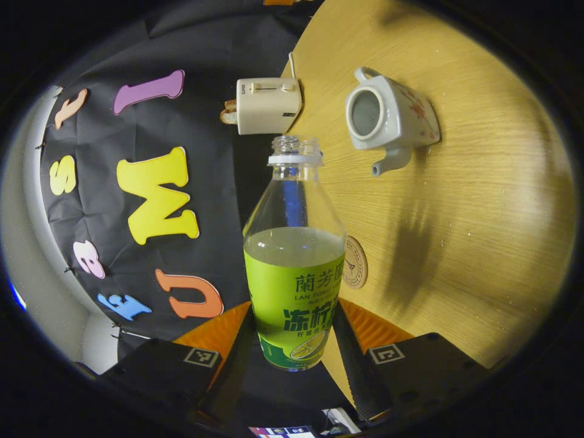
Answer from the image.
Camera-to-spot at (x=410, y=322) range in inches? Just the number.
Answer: 6.2
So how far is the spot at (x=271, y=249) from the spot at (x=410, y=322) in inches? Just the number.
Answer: 7.6
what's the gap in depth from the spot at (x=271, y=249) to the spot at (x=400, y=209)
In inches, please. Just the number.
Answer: 3.5
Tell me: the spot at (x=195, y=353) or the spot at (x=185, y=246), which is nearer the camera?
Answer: spot at (x=195, y=353)
